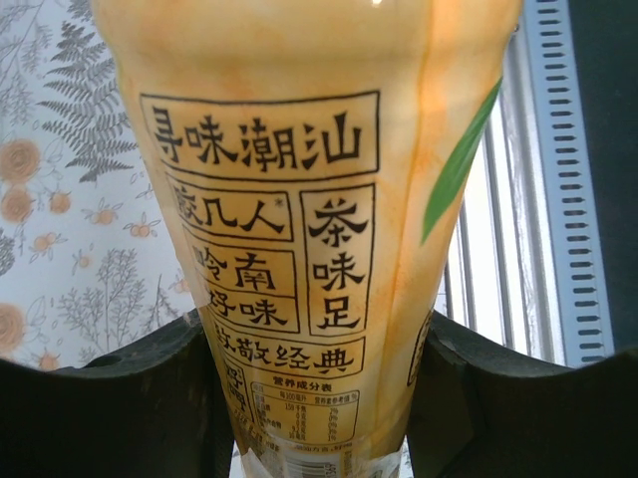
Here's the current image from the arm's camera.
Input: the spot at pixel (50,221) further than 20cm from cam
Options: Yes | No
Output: Yes
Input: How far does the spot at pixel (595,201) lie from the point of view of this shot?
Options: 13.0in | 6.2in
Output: 13.0in
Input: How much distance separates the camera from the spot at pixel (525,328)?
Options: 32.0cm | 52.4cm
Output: 32.0cm
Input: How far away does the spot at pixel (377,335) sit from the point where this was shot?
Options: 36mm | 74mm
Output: 74mm
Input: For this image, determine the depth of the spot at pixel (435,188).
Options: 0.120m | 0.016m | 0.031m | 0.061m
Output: 0.061m
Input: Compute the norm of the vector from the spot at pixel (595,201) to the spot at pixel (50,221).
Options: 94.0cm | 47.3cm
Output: 47.3cm
